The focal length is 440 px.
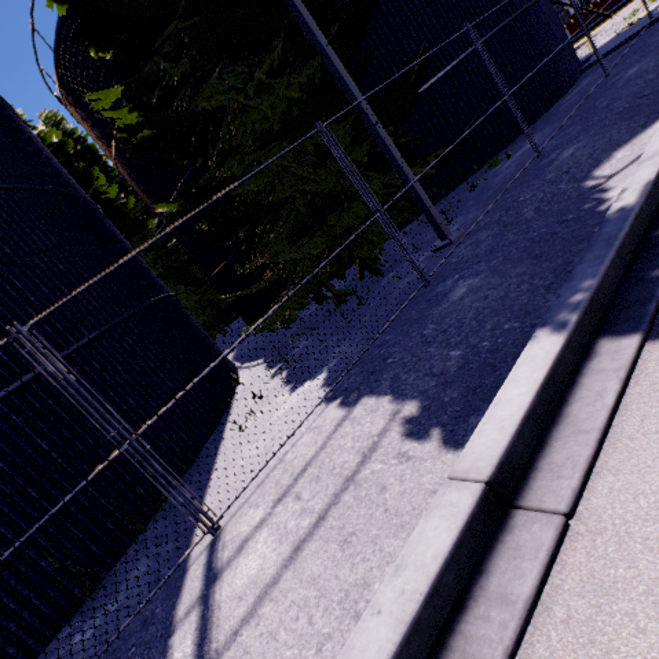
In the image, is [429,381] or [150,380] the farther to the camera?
[150,380]

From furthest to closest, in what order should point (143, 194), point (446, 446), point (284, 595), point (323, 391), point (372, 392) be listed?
point (143, 194), point (323, 391), point (372, 392), point (446, 446), point (284, 595)

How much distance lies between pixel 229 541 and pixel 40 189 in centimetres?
839

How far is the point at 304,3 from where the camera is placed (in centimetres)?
869

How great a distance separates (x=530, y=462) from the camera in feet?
9.86

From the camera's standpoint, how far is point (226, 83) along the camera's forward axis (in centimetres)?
1033

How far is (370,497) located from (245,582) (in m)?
1.45

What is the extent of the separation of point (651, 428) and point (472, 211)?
8.43 meters

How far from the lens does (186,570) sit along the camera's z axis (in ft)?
15.2

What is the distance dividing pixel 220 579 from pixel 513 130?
50.9ft

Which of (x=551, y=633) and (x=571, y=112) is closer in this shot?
(x=551, y=633)

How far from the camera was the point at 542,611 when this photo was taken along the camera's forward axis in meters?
2.19

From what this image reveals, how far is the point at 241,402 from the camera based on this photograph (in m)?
9.58

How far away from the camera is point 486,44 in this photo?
14.7 m

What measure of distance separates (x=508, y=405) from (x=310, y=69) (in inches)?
366

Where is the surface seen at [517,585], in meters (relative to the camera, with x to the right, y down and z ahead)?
(1.00, 1.38, 2.31)

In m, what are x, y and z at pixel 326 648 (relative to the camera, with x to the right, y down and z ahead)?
(-0.02, 2.33, 2.99)

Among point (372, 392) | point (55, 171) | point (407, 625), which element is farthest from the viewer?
point (55, 171)

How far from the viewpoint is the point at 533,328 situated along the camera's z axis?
16.7ft

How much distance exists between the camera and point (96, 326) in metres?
7.94

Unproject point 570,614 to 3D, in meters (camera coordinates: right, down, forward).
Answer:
(1.17, 1.39, 2.10)

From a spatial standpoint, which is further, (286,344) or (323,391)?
(286,344)

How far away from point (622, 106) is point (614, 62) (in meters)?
6.90
